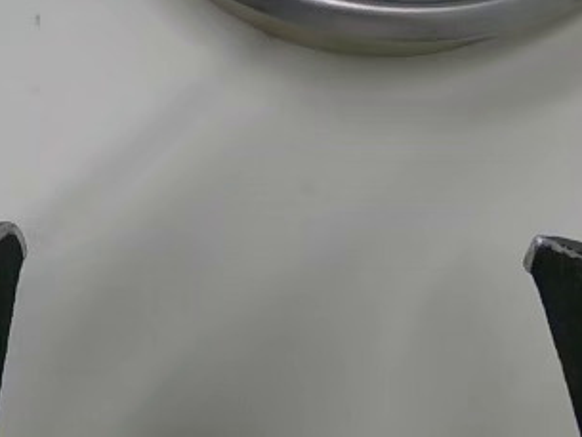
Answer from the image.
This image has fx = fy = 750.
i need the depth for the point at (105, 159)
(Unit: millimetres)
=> 144 millimetres
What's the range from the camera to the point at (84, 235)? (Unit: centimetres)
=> 13.9 centimetres
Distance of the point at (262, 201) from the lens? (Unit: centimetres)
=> 14.4 centimetres
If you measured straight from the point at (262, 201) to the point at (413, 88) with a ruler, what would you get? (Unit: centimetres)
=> 3.9 centimetres
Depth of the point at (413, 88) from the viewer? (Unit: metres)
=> 0.153 metres
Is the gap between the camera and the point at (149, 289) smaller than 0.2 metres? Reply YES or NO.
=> YES
